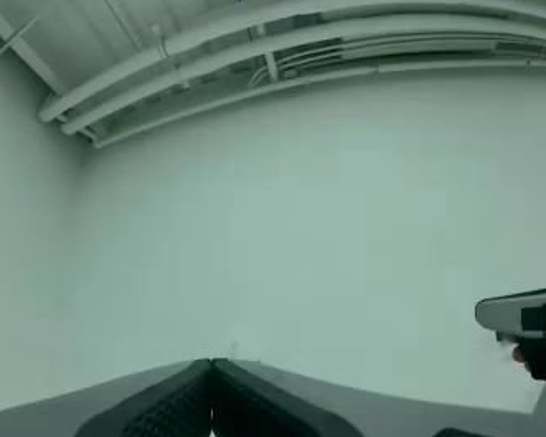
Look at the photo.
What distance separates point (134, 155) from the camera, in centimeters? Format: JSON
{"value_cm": 158.4}
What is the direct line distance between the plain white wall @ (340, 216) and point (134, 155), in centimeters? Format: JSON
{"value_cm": 142.6}
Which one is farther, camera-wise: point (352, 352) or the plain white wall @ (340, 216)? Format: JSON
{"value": "plain white wall @ (340, 216)"}
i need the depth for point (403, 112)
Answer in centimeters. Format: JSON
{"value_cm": 147.7}
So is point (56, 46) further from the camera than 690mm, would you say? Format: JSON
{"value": true}
